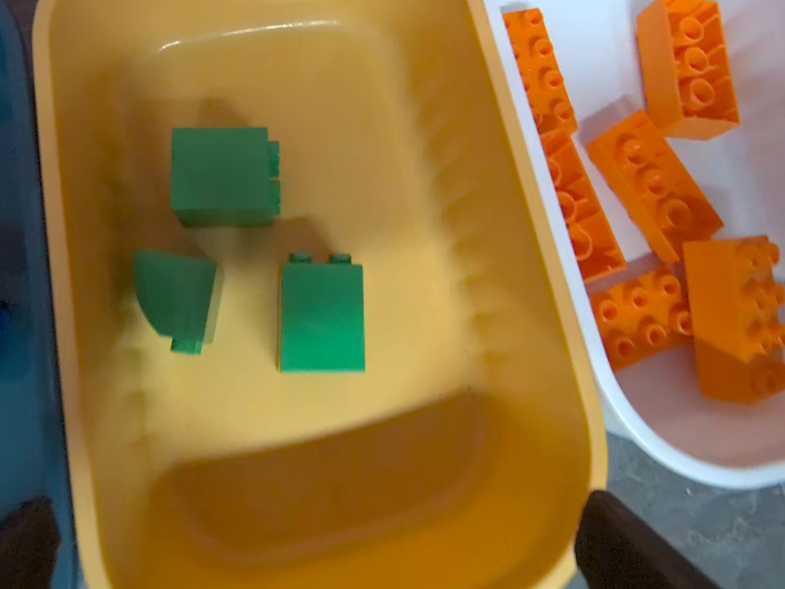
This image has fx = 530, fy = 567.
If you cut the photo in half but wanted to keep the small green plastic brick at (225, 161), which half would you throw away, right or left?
right
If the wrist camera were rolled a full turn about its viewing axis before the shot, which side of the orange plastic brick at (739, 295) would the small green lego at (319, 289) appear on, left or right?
left
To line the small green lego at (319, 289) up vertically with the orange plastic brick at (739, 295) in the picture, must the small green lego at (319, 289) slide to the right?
yes
